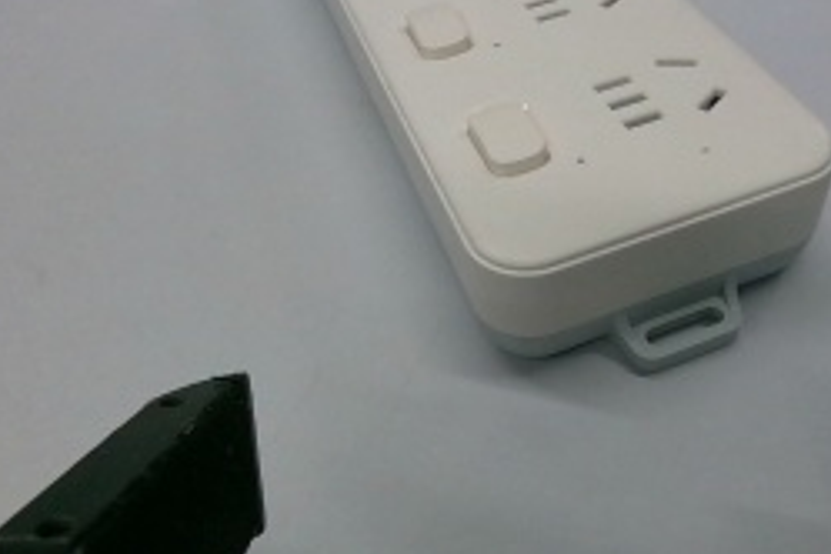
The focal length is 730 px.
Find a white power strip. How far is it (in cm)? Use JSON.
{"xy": [619, 161], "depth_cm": 13.0}
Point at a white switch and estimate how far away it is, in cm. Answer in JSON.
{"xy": [505, 131], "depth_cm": 13.4}
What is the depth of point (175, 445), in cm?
7.1
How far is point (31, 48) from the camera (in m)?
0.23
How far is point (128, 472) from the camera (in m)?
0.07
